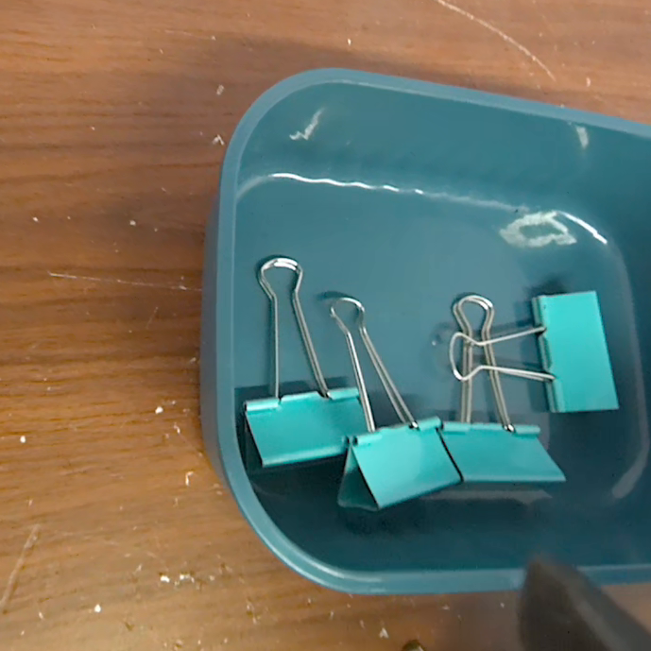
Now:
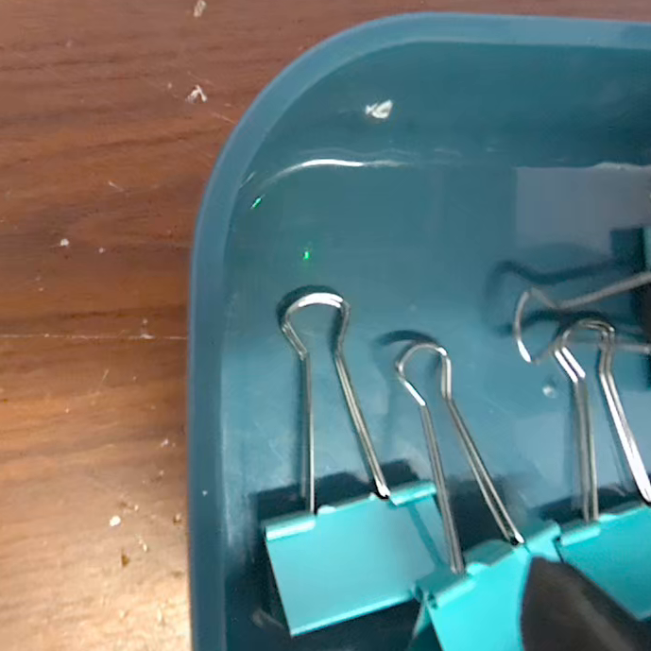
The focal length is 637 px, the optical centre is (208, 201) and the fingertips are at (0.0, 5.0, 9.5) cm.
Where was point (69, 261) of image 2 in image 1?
[135, 234]
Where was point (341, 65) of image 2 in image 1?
[296, 91]
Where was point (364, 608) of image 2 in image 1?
[310, 455]
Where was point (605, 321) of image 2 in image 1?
[471, 298]
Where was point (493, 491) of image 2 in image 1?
[398, 398]
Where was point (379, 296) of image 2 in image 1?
[321, 267]
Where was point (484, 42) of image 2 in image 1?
[380, 86]
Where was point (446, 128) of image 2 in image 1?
[366, 159]
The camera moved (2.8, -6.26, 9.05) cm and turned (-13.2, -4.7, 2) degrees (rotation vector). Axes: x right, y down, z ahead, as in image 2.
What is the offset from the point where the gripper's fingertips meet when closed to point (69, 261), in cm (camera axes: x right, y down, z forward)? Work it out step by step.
In image 1: (135, 234)
Lens distortion: small
Without the rotation = (135, 234) rotated by (13.2, 4.7, -2) degrees = (186, 88)
Disparity in y = 88 − 261 = -173 px
Pixels from centre = 88 − 201 = -113 px
Depth = (focal length × move down − pixels from centre × move ahead) / disparity = (637 × (-6.26) − (-113) × 9.05) / (-173) = (-3987.62 − (-1022.65)) / (-173) = -2964.97 / (-173) = 17.1 cm
Right of the camera = (x − centre x) × depth / focal length = (69 − 208) × 17.1 / 637 = -3.7 cm
Down from the camera = (y − centre y) × depth / focal length = (261 − 201) × 17.1 / 637 = 1.6 cm
From the fingertips = (right, down, depth) − fingertips = (-3.7, 1.6, 17.1) − (0.0, 5.0, 9.5) = (-3.7, -3.4, 7.6) cm
If I closed now, would that point be between the fingertips? no
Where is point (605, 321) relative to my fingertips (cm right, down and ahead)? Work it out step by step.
In image 1: (471, 298)
Lens distortion: small
Without the rotation = (471, 298) rotated by (13.2, 4.7, -2) degrees = (533, 141)
Disparity in y = 141 − 321 = -180 px
Pixels from centre = 141 − 201 = -60 px
Depth = (focal length × move down − pixels from centre × move ahead) / disparity = (637 × (-6.26) − (-60) × 9.05) / (-180) = (-3987.62 − (-543)) / (-180) = -3444.62 / (-180) = 19.1 cm
Right of the camera ≈ 11.9 cm
Down from the camera ≈ 3.4 cm
From the fingertips = (right, down, depth) − fingertips = (11.9, 3.4, 19.1) − (0.0, 5.0, 9.5) = (11.9, -1.6, 9.6) cm
If I closed now, would that point be between the fingertips? no
